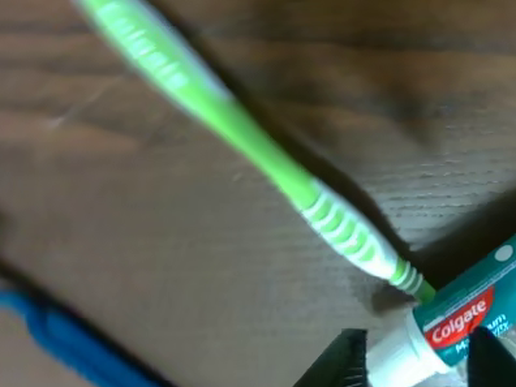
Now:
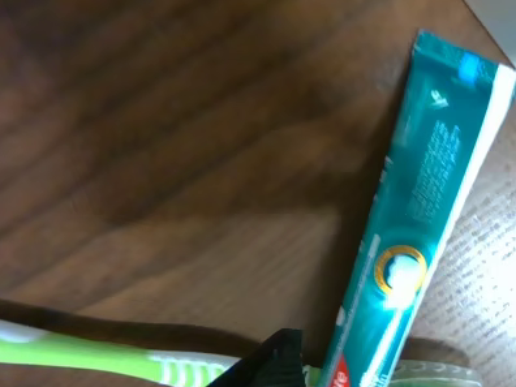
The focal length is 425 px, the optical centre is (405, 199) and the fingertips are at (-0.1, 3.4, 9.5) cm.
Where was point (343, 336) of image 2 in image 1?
[502, 272]
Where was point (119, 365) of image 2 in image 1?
[274, 169]
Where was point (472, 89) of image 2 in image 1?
out of view
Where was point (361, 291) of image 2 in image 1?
out of view
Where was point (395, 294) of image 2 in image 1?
out of view
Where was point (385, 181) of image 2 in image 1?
out of view
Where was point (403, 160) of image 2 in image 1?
out of view
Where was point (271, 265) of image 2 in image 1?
[459, 170]
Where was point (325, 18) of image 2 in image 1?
out of view
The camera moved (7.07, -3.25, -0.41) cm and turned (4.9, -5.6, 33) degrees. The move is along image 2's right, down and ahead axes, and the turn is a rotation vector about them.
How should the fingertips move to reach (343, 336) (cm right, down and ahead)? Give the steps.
Same point in image 1: (502, 272)
Lens distortion: small
Without the rotation = (502, 272) rotated by (-4.9, 5.6, -33) degrees = (582, 231)
Parallax in x = 582 - 343 = 239 px
Pixels from centre = 582 - 405 = 177 px
Depth = (focal length × move right - pixels from centre × move ahead) / parallax = (425 × 7.07 - 177 × (-0.41)) / 239 = (3004.75 - (-72.57)) / 239 = 3077.32 / 239 = 12.9 cm
Right of the camera = (x - centre x) × depth / focal length = (343 - 405) × 12.9 / 425 = -1.9 cm
Down from the camera = (y - centre y) × depth / focal length = (336 - 199) × 12.9 / 425 = 4.2 cm
From the fingertips = (right, down, depth) - fingertips = (-1.9, 4.2, 12.9) - (-0.1, 3.4, 9.5) = (-1.8, 0.8, 3.4) cm
Would closing now pinch that exact spot? no
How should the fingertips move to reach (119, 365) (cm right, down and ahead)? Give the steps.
Same point in image 1: (274, 169)
Lens distortion: small
Without the rotation = (274, 169) rotated by (-4.9, 5.6, -33) degrees = (330, 267)
Parallax in x = 330 - 119 = 211 px
Pixels from centre = 330 - 405 = -75 px
Depth = (focal length × move right - pixels from centre × move ahead) / parallax = (425 × 7.07 - (-75) × (-0.41)) / 211 = (3004.75 - 30.75) / 211 = 2974 / 211 = 14.1 cm
Right of the camera ≈ -9.7 cm
Down from the camera ≈ 5.6 cm
From the fingertips = (right, down, depth) - fingertips = (-9.7, 5.6, 14.1) - (-0.1, 3.4, 9.5) = (-9.6, 2.2, 4.6) cm
Would closing now pinch that exact spot? no
